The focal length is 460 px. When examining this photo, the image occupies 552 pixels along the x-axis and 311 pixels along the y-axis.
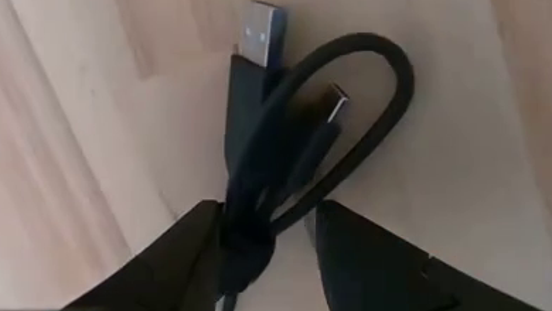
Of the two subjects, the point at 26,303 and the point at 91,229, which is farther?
the point at 26,303

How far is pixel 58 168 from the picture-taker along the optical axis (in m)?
0.139

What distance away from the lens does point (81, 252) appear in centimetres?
15.0

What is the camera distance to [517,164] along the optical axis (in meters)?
0.102

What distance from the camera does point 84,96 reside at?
127mm

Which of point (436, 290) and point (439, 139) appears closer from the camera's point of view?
point (436, 290)

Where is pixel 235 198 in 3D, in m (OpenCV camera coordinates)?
(-0.010, 0.010, 0.108)

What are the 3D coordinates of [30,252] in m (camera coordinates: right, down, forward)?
(-0.089, 0.035, 0.158)

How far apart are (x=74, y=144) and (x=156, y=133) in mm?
30

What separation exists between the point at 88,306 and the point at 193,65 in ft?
0.229

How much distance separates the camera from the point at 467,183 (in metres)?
0.106

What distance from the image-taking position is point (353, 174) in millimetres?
113

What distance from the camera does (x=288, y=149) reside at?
10.6 cm

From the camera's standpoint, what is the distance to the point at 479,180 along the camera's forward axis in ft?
0.346

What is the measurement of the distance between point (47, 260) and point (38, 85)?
66mm

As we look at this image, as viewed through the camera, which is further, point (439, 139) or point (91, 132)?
point (91, 132)

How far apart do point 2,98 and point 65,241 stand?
5.2cm

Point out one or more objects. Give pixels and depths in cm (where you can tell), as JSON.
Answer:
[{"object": "black USB cable", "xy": [317, 119]}, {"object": "silver USB-A plug", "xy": [263, 27], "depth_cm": 9.9}]
